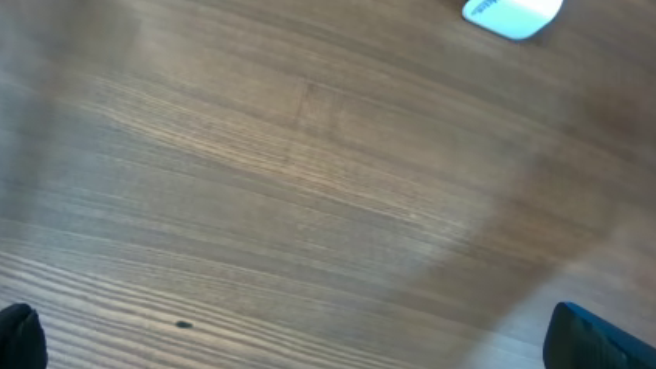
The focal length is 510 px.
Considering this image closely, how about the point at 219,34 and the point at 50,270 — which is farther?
the point at 219,34

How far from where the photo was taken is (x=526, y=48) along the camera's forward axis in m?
0.579

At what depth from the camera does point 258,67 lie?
1.521ft

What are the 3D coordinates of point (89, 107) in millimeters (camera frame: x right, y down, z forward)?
(-201, -64, 407)

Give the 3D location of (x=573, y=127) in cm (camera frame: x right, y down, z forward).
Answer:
(27.7, -6.5, 58.5)

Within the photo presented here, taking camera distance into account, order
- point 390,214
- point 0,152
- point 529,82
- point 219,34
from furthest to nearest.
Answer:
1. point 529,82
2. point 390,214
3. point 219,34
4. point 0,152

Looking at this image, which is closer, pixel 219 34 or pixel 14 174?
pixel 14 174

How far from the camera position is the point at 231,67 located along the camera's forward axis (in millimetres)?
455

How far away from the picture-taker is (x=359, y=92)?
49.7 centimetres

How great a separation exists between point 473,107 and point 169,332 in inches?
14.66

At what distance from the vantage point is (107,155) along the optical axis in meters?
0.407

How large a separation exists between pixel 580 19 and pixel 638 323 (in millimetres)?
354

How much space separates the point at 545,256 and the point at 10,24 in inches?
21.82

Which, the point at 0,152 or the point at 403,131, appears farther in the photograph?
the point at 403,131

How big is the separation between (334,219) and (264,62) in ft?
0.526

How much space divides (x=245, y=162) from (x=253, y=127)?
1.28 inches

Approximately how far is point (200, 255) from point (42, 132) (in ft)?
0.536

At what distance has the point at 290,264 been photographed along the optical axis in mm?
449

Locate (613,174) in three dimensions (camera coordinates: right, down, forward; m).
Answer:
(0.326, -0.013, 0.595)

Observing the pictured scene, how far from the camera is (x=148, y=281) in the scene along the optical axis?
406 mm

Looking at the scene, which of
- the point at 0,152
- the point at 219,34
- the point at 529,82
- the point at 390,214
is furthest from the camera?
the point at 529,82

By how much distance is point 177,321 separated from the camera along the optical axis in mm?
410

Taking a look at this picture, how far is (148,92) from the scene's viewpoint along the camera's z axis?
425mm
